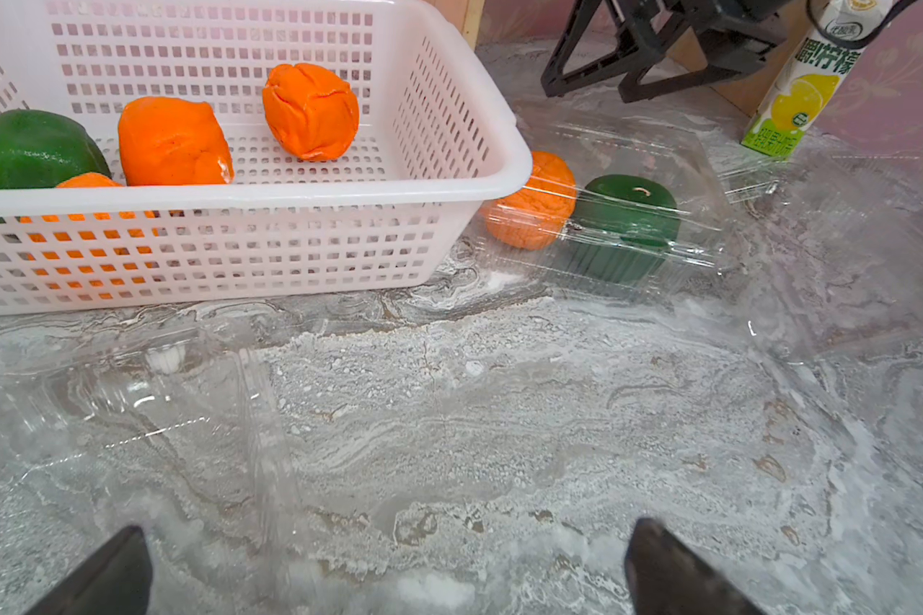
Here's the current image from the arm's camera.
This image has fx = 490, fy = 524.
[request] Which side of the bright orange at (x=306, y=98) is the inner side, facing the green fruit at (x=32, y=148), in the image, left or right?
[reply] left
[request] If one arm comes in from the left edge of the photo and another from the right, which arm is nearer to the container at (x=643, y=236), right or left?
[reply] right
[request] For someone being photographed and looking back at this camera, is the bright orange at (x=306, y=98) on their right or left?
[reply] right
